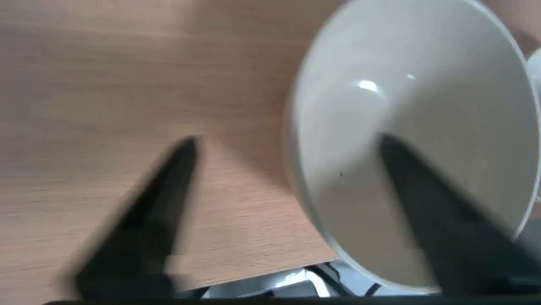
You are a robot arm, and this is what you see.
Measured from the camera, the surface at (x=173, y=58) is 161 mm away.
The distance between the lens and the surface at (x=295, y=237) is 199 mm.
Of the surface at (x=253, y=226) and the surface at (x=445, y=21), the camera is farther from the surface at (x=253, y=226).
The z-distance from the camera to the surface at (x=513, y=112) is 155 mm.
